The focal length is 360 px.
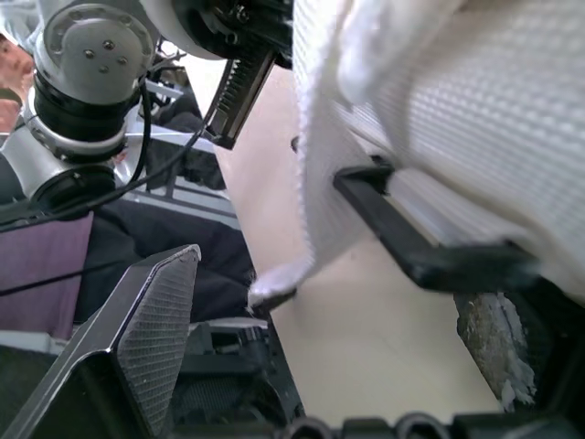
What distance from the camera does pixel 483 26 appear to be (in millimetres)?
48

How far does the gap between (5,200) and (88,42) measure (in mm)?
153

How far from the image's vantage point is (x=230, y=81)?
139 mm

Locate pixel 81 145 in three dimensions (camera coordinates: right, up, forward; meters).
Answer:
(-0.144, 0.052, 0.239)

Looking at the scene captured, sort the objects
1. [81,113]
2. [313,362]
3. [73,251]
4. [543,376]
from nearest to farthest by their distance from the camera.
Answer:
[543,376] < [313,362] < [81,113] < [73,251]

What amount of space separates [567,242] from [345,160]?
3.9 cm

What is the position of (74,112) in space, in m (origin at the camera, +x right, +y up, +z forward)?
(-0.136, 0.068, 0.217)

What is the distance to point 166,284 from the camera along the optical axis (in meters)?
0.082

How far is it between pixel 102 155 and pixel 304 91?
23.7 centimetres

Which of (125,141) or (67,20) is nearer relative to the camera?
(67,20)

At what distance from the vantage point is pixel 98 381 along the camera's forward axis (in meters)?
0.060

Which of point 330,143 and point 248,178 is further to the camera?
point 248,178

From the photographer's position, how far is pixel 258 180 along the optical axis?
0.228 metres

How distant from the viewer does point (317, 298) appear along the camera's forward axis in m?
0.166

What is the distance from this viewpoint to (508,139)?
0.150 feet

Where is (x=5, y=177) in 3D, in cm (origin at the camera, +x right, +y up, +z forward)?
(-20.5, 3.1, 24.9)

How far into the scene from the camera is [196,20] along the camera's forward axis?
13.0cm

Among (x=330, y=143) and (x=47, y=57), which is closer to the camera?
(x=330, y=143)

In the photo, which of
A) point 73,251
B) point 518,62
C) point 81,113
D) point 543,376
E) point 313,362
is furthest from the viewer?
point 73,251

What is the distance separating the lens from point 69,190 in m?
0.252

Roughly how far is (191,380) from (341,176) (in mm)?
460

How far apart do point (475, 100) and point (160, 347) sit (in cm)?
7.4

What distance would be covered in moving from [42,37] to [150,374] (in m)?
0.181
